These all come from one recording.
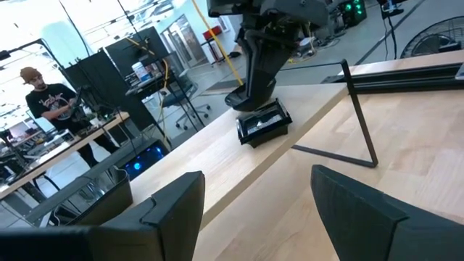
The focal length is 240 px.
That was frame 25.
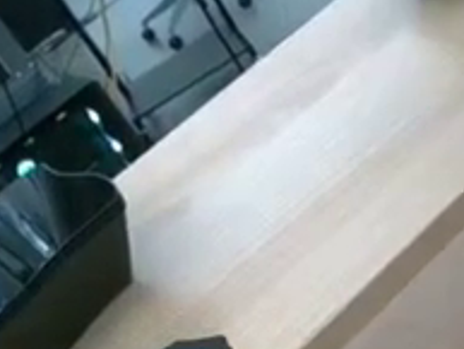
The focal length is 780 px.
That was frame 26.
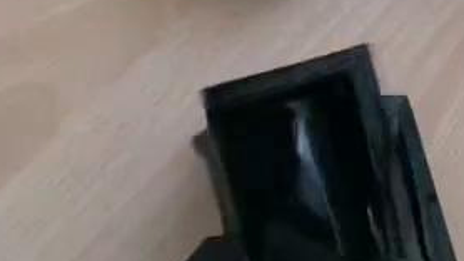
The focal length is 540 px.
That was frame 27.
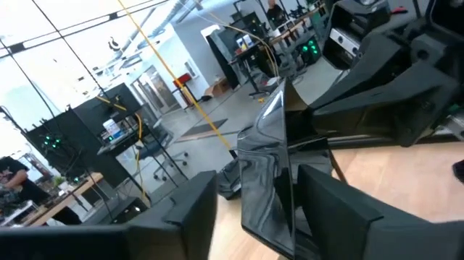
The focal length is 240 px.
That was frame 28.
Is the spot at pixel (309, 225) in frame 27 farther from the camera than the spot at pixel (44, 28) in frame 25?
no

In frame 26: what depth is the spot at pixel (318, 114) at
about 13 inches

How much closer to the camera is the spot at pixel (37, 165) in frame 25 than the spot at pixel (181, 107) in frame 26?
31 inches

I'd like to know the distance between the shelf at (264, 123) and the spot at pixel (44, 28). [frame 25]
about 163 inches

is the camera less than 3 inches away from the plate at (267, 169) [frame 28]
no

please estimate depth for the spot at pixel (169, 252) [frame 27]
about 5 inches

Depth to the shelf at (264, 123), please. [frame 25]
about 11 inches

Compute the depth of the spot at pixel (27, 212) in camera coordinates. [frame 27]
about 5 inches

